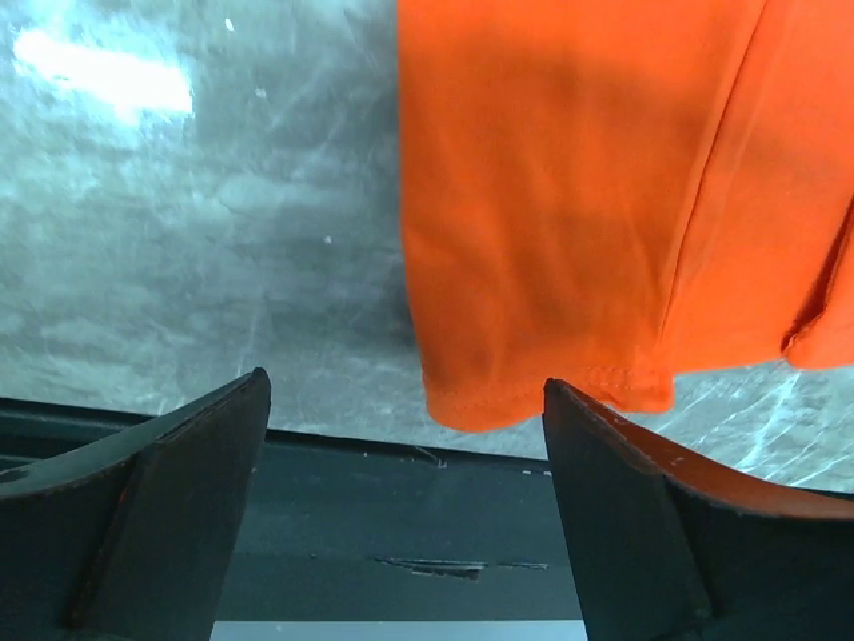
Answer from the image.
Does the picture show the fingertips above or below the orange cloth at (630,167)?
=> Below.
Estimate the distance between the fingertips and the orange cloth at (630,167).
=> 9.4 centimeters.
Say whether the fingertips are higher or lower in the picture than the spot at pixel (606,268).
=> Lower.
